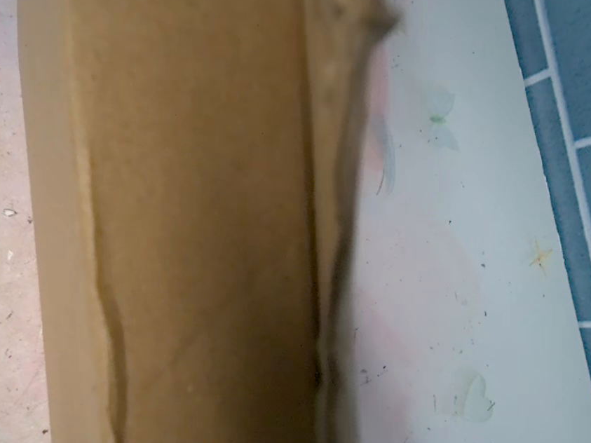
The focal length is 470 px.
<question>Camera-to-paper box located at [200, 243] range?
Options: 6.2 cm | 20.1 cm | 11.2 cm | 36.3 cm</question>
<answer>6.2 cm</answer>
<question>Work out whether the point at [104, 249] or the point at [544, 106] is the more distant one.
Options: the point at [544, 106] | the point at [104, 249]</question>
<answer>the point at [544, 106]</answer>
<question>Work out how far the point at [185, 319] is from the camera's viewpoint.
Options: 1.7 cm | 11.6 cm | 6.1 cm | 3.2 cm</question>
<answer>6.1 cm</answer>
